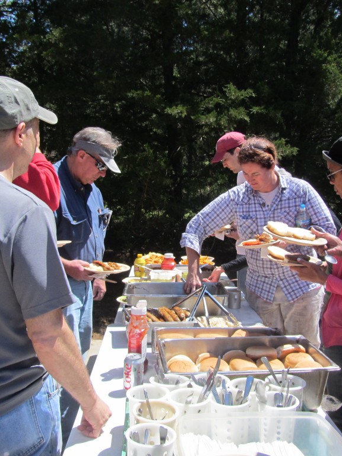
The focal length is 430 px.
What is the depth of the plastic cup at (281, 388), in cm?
155.6
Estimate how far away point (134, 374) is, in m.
1.757
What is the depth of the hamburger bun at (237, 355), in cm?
188.7
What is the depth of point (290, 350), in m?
1.913
